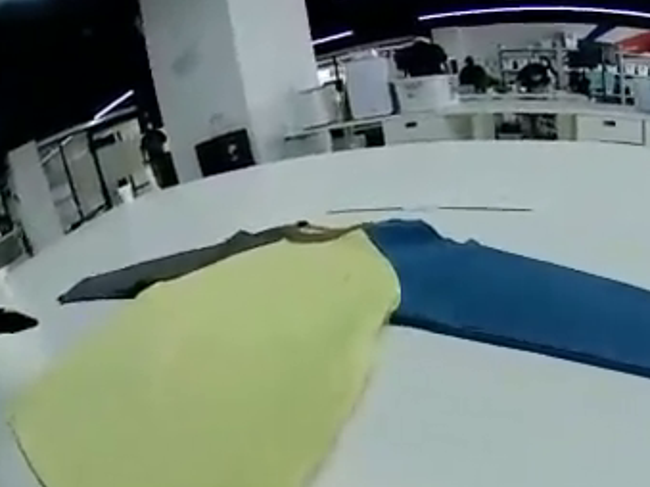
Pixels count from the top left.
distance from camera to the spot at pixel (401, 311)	28.9 centimeters.
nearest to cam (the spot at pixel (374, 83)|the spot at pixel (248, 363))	The spot at pixel (248, 363).
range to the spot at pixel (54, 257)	106.1 centimeters.
